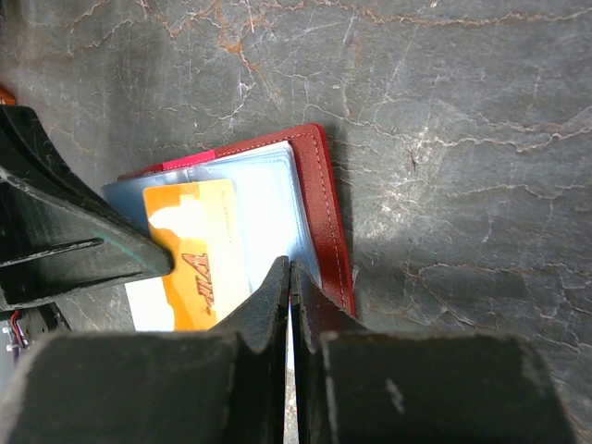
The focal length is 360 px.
Depth estimate for the surface at 299,290, please. Give it in centimeters. Number only.
10.6
Depth estimate for the surface at 164,426, please. Give it in centimeters. Number only.
2.9
Depth estimate for the surface at 29,82, please. Give it in centimeters. Number only.
33.4
Depth estimate for the surface at 554,181, please. Give it in centimeters. Number only.
10.0
Depth estimate for the surface at 529,334, please. Give it in centimeters. Number only.
10.9
Depth estimate for the surface at 301,228, please. Give it in centimeters. Number only.
14.5
